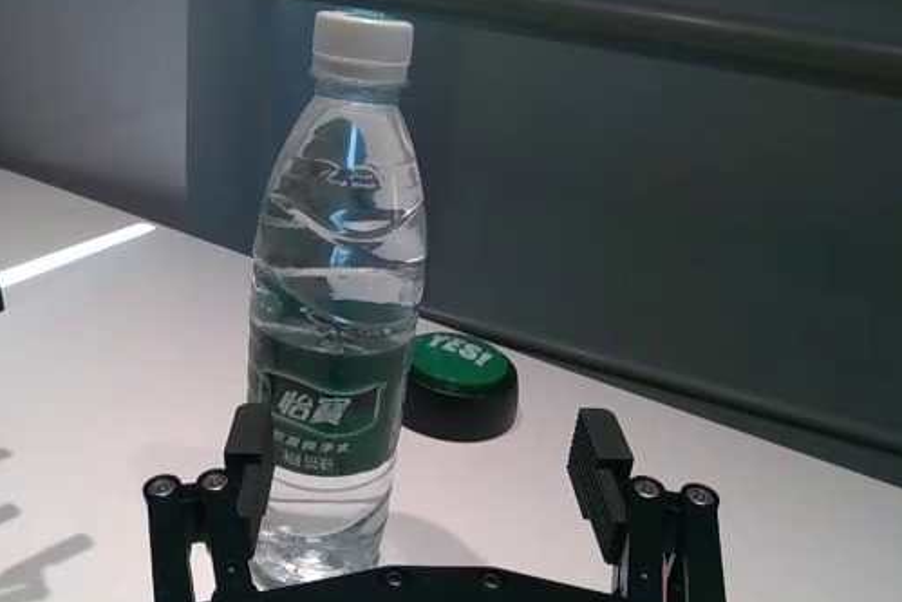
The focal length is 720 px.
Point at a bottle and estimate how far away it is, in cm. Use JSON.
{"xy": [335, 288], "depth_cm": 23.5}
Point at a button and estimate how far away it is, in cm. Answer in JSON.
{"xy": [458, 376], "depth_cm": 41.3}
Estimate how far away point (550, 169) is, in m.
0.95
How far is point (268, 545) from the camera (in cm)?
29.0
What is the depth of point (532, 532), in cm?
35.6
